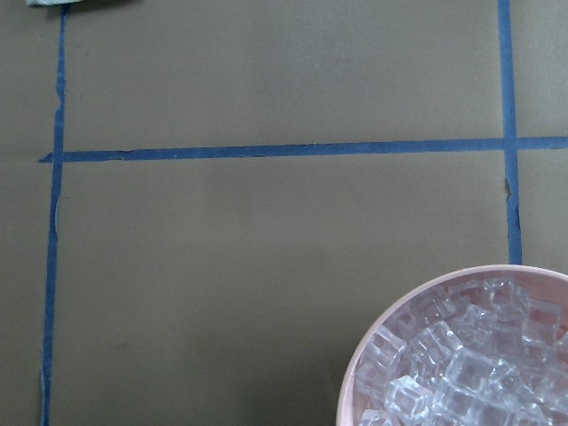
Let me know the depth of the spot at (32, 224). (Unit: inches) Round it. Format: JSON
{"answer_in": 15}
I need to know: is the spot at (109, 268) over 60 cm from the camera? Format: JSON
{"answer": false}
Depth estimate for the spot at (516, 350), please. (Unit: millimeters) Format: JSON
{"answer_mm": 279}
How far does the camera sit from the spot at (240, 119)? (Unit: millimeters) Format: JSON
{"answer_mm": 372}
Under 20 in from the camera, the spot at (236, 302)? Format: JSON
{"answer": true}
